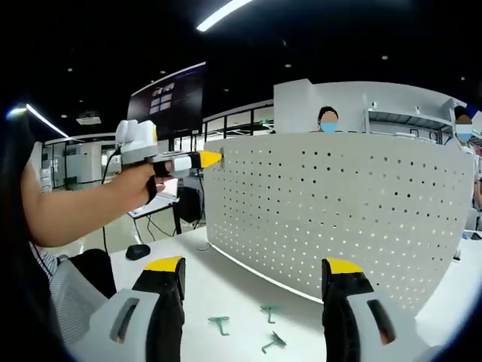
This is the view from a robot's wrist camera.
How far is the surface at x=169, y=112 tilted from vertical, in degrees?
0

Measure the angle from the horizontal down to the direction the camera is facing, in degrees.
8

